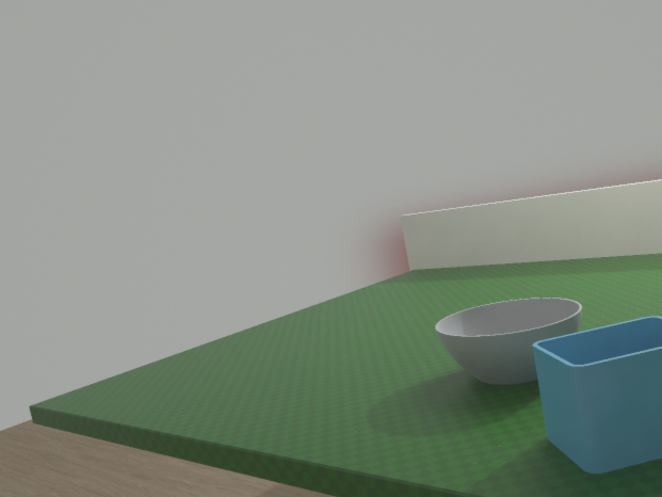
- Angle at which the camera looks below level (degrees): 5 deg
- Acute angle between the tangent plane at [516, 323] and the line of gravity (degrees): 28 deg
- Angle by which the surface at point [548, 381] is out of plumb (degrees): 0 deg
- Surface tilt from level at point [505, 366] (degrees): 57 deg
